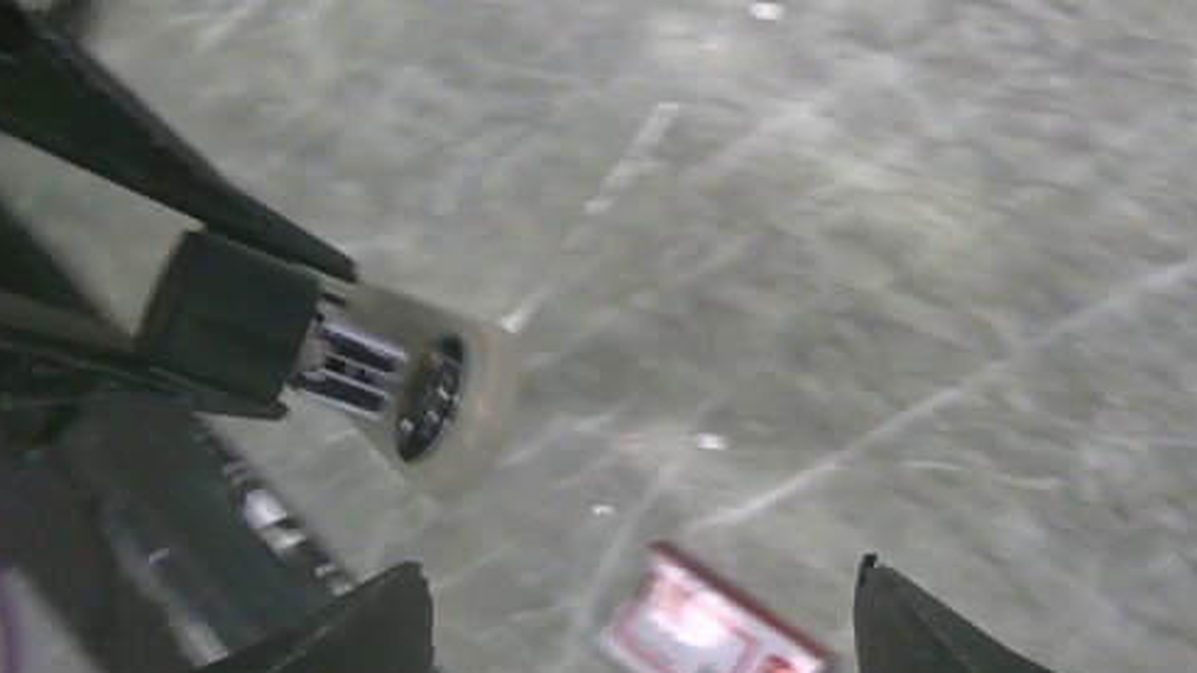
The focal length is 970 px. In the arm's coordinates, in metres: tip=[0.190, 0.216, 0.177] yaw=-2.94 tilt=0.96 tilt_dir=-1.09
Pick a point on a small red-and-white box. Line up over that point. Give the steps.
Small red-and-white box: at (703, 642)
Spot straight below the gripper: (862, 539)
Offset right in the image ~ -0.049 m
Offset up in the image ~ -0.034 m
Image right, in the arm's axes = (cos(yaw), sin(yaw)) = (cos(-2.94), sin(-2.94)) = (-0.980, -0.200)
Image up, in the arm's axes = (-sin(yaw), cos(yaw)) = (0.200, -0.980)
Move = offset right * image right + offset up * image up = -0.049 * (-0.980, -0.200) + (-0.034) * (0.200, -0.980) = (0.041, 0.043) m
Target = tip + move = (0.190, 0.216) + (0.041, 0.043) = (0.231, 0.259) m
Length of the move = sqrt(0.041**2 + 0.043**2) = 0.059 m
Lined up before the move (within 0.02 m)? 0.059 >= 0.02, so no
